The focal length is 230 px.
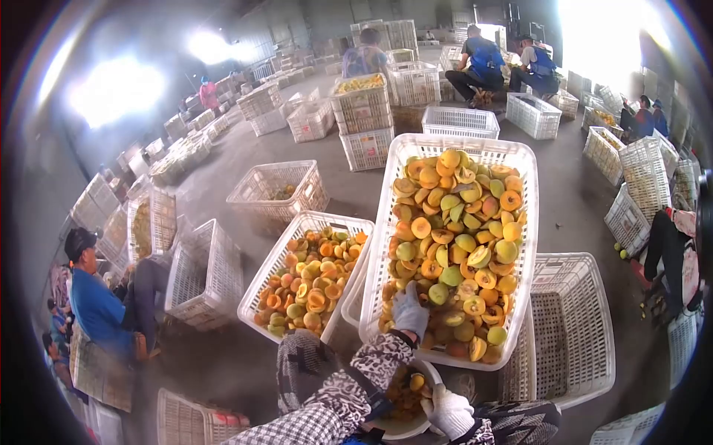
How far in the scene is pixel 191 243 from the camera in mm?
1101

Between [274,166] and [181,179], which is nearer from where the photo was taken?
[274,166]

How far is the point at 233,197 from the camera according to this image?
1.192 metres

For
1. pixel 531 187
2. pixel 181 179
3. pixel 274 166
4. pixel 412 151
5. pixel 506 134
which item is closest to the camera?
pixel 531 187

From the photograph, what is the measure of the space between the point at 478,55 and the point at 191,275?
290.9cm

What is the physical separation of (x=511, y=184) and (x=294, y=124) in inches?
79.22

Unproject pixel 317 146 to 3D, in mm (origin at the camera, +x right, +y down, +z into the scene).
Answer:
(-446, -748, 1952)

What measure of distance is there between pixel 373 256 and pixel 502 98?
2187 mm

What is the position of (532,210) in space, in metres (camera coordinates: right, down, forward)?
(0.358, -0.038, 0.396)

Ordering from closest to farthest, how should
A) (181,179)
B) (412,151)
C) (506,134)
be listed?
(412,151)
(506,134)
(181,179)

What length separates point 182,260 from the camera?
1.004 m

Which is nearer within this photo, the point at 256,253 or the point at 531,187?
the point at 531,187

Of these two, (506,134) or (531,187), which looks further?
(506,134)

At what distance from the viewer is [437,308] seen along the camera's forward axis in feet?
1.672

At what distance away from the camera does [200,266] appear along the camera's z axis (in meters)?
1.139

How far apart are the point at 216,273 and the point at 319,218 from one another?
57.1 cm

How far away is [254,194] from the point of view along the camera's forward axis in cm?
138.4

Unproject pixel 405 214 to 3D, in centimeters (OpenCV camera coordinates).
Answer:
(9.1, -3.4, 53.9)

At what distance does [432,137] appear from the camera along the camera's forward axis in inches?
19.18

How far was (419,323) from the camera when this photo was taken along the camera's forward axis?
43.3cm

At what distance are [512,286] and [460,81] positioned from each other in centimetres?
219.3

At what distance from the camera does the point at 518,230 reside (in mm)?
424

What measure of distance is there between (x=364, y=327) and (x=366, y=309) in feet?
0.148
